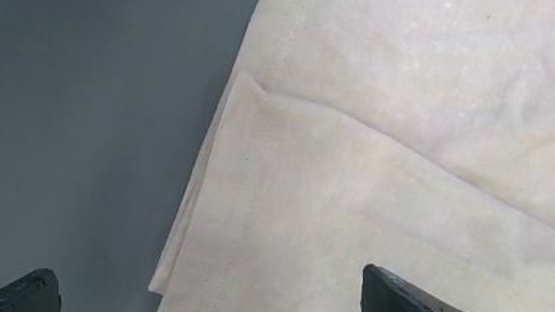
Query: So is the tan cloth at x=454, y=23 left of the fingers, or right of them?
Result: Going by the photo, right.
